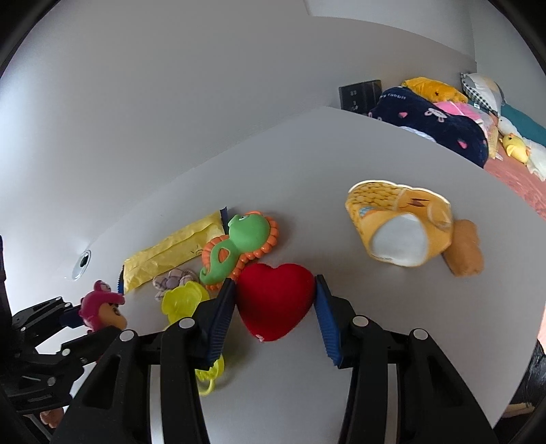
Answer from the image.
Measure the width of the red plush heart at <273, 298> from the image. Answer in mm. 41 mm
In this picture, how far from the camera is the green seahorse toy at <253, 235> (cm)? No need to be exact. 16 cm
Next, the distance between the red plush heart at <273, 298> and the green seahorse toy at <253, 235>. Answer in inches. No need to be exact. 3 in
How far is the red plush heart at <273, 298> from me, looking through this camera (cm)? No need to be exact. 10 cm
